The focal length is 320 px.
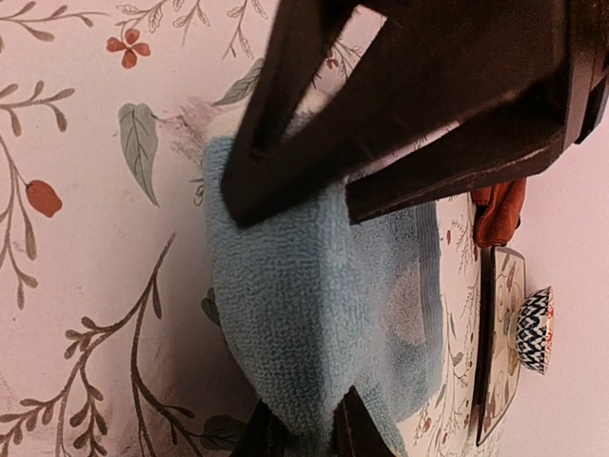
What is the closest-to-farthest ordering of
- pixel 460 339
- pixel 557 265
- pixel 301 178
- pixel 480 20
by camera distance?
pixel 480 20
pixel 301 178
pixel 460 339
pixel 557 265

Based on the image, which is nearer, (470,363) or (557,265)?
(470,363)

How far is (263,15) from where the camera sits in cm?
12.4

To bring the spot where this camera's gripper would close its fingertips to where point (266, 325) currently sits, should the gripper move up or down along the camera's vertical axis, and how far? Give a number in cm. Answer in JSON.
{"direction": "up", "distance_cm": 3.0}

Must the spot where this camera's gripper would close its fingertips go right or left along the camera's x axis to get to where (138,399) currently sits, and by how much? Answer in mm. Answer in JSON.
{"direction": "left", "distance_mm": 50}

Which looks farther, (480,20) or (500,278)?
(500,278)

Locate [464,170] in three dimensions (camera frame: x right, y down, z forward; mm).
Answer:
(38, -13, 70)

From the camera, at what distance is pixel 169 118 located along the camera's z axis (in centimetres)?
9.2

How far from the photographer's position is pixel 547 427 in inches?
13.75

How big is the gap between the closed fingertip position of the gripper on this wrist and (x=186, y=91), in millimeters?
105

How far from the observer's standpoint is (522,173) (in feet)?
0.240

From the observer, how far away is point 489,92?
42 millimetres

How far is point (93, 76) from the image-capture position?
75mm

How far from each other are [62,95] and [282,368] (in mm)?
94

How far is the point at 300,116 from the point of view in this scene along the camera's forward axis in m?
0.078

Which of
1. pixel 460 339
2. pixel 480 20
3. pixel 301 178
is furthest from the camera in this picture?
pixel 460 339

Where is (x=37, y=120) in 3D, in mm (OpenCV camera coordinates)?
(-72, -28, 63)

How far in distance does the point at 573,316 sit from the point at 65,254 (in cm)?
56.1

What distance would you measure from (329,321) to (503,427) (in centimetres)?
56.3

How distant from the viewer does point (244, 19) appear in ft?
0.381

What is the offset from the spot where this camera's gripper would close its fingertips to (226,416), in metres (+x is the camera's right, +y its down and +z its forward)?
(-0.028, 0.012, 0.002)

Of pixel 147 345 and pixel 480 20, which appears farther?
pixel 147 345

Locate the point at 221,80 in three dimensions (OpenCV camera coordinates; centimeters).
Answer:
(-3.1, -5.3, 10.7)

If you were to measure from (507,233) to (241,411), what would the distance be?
12.25 inches

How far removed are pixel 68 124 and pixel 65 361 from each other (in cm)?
6.4

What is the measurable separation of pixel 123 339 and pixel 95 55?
84 mm

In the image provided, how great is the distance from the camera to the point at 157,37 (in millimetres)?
89
